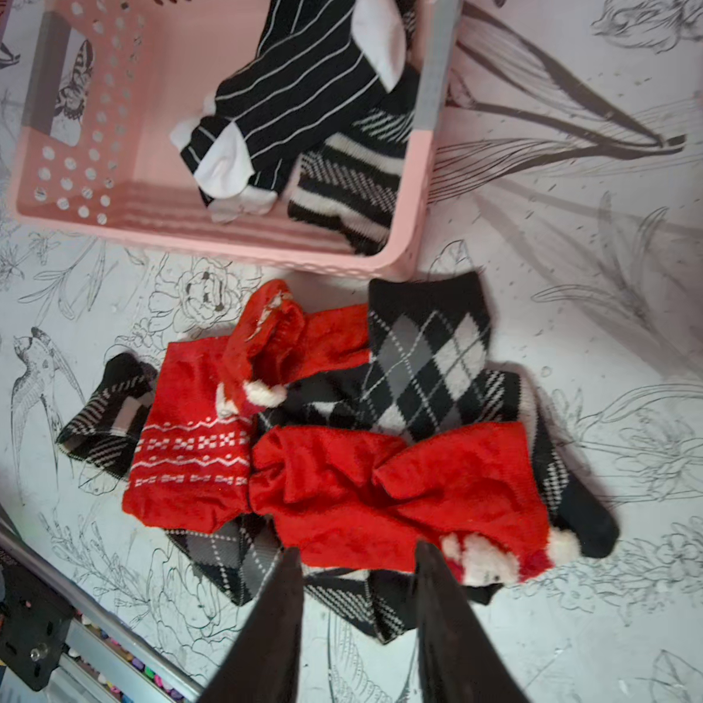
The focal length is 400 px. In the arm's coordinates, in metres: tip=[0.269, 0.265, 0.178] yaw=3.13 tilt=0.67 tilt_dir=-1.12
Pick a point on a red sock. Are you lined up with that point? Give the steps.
Red sock: pixel (391, 488)
Where the gripper would land if it went straight down: (437, 474)
Gap right in the picture ≈ -0.024 m
Gap up in the picture ≈ -0.007 m
Picture right, in the arm's axes = (cos(yaw), sin(yaw)) = (cos(3.13), sin(3.13)) = (-1.000, 0.012)
Picture up, in the arm's axes = (-sin(yaw), cos(yaw)) = (-0.012, -1.000)
Move = gap right × picture right + gap up × picture up = -0.024 × (-1.000, 0.012) + (-0.007) × (-0.012, -1.000) = (0.024, 0.007) m
New position = tip + move = (0.269, 0.265) + (0.024, 0.007) = (0.293, 0.272) m
Length of the move = √(0.024² + 0.007²) = 0.025 m
Lined up (within 0.02 m)? 0.025 ≥ 0.02, so no
